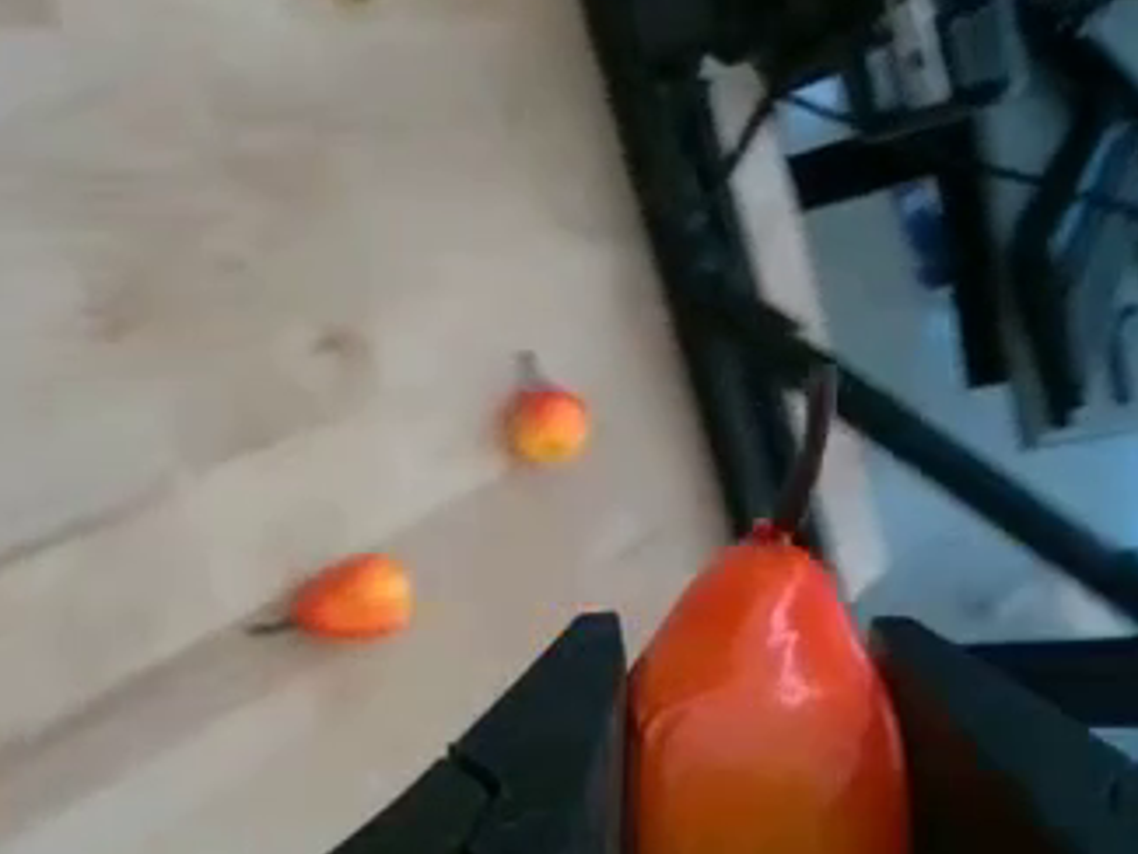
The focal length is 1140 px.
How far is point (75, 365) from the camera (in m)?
0.328
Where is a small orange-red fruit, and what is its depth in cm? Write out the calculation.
Pixel: (758, 747)
Opposite edges: (635, 670), (877, 670)
Size in the image = 877 - 635 = 242 px
True size ~ 2.0 cm
Distance = focal length * true size / size in the image = 1140 * 2.0 / 242 = 9.4 cm
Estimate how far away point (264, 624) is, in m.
0.371
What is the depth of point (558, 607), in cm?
49.8
